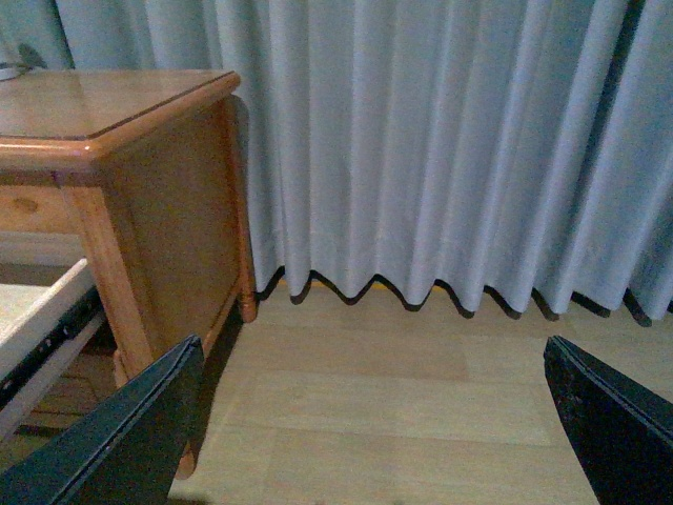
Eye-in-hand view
deeper of pixel 420,298 and the curtain at pixel 443,146 = pixel 420,298
pixel 178,369 depth from viewpoint (m) = 0.086
front-most of pixel 98,201, pixel 185,401 = pixel 185,401
farther item, pixel 477,429 vs pixel 149,339 = pixel 477,429
distance camera to pixel 78,475 (m) = 0.060
range the curtain at pixel 443,146 to pixel 178,369 (m) = 0.756
distance from pixel 149,339 to pixel 98,201 (m) = 0.165
true distance pixel 420,298 to pixel 78,475 (m) = 0.920
